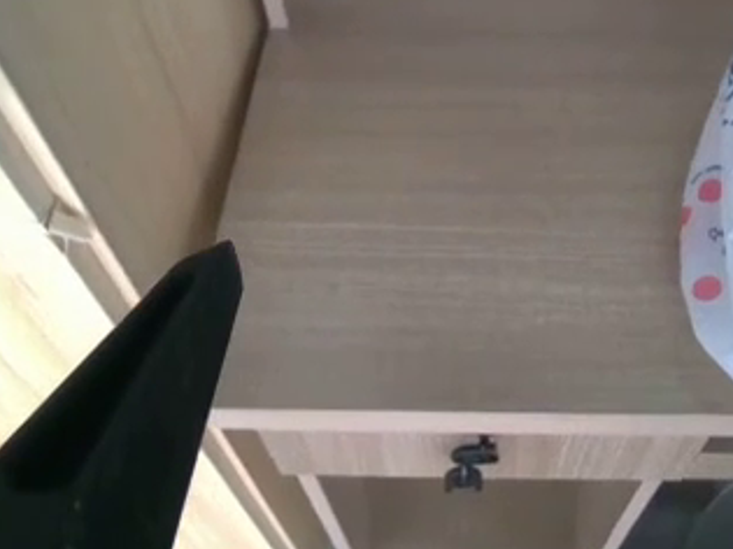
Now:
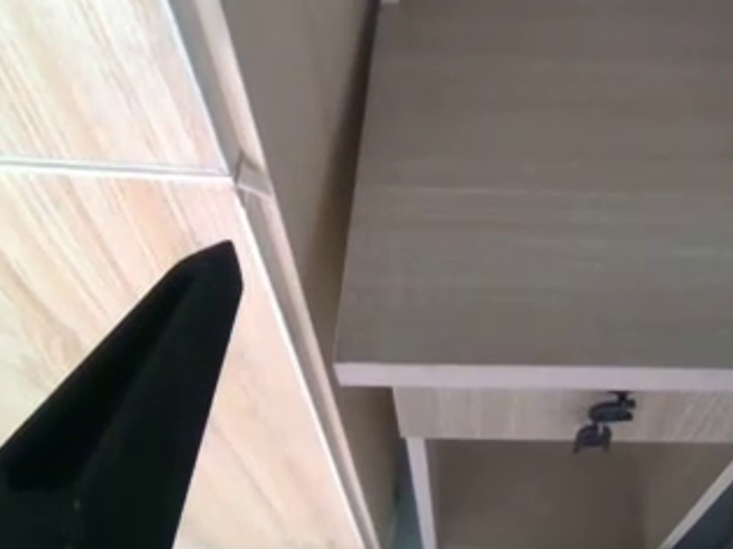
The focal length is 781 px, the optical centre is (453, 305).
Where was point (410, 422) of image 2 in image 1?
[286, 461]
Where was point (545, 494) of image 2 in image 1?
[480, 518]
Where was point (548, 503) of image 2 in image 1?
[482, 527]
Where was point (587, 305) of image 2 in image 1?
[444, 346]
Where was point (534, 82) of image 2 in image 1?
[417, 111]
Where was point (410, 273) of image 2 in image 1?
[266, 312]
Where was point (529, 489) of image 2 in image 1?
[463, 513]
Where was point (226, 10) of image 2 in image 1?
[4, 57]
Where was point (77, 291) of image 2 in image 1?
out of view
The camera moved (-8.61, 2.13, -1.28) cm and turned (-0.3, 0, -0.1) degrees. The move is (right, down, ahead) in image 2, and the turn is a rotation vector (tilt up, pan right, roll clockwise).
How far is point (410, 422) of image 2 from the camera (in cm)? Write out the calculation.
Same point in image 1: (286, 461)
Lens distortion: small
With the camera's turn undone = (286, 461) rotated by (0.3, 0, 0.1) degrees = (286, 456)
Shift in x = 286 - 410 = -124 px
Pixels from centre = 286 - 453 = -167 px
Depth = (focal length * move right - pixels from centre * move ahead) / shift = (781 * (-8.61) - (-167) * (-1.28)) / (-124) = (-6724.41 - 213.76) / (-124) = -6938.17 / (-124) = 56.0 cm
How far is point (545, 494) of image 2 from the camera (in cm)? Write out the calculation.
Same point in image 1: (480, 518)
Lens distortion: small
With the camera's turn undone = (480, 518) rotated by (0.3, 0, 0.1) degrees = (480, 514)
Shift in x = 480 - 545 = -65 px
Pixels from centre = 480 - 453 = 27 px
Depth = (focal length * move right - pixels from centre * move ahead) / shift = (781 * (-8.61) - 27 * (-1.28)) / (-65) = (-6724.41 - (-34.56)) / (-65) = -6689.85 / (-65) = 102.9 cm
